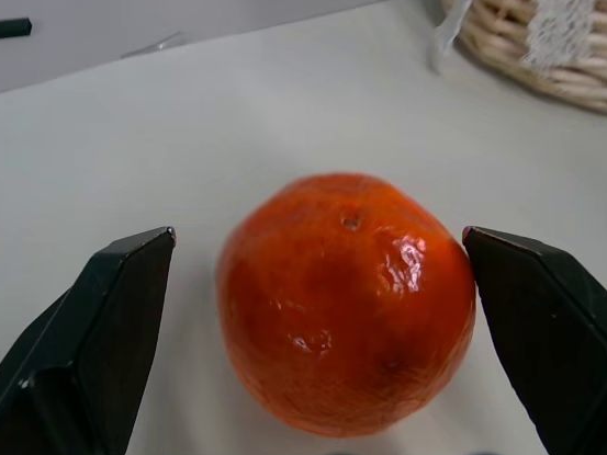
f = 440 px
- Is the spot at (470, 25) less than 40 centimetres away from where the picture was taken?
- yes
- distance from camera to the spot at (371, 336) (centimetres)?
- Looks like 8.8 centimetres.
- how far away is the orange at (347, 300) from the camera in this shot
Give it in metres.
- The orange at (347, 300) sits about 0.089 metres away.
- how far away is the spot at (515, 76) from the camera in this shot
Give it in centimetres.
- Roughly 22.6 centimetres from the viewpoint.
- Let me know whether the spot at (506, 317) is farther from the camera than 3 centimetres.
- yes
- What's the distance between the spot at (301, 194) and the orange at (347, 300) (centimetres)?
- Around 2.9 centimetres.
